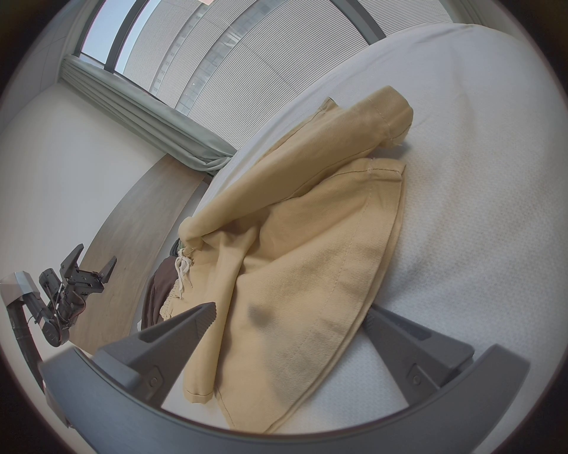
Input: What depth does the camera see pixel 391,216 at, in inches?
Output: 2.7 inches.
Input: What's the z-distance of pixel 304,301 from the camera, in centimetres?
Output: 8.3 centimetres.
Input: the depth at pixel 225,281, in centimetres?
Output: 12.6 centimetres.
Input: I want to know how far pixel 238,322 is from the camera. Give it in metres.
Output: 0.107 metres.
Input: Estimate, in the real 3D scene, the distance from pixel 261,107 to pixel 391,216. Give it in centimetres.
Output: 124.1 centimetres.
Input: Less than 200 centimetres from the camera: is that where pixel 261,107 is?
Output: Yes.
